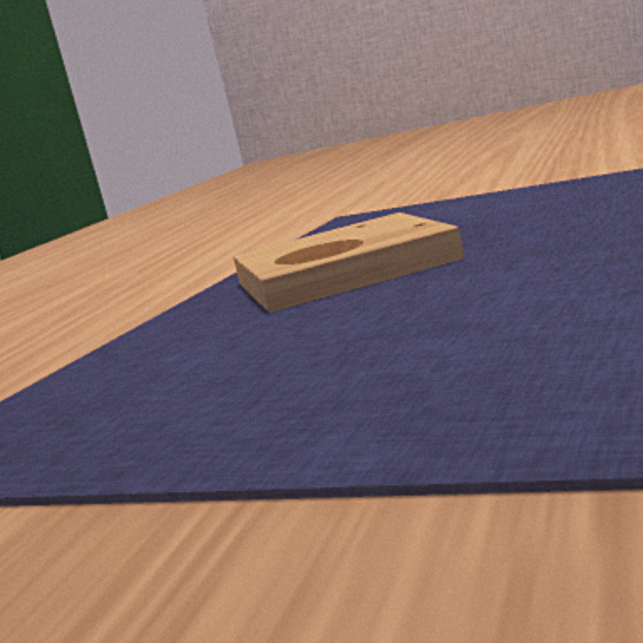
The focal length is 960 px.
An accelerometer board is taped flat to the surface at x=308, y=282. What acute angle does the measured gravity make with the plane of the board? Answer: Approx. 0°
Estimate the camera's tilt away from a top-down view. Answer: Approx. 76°
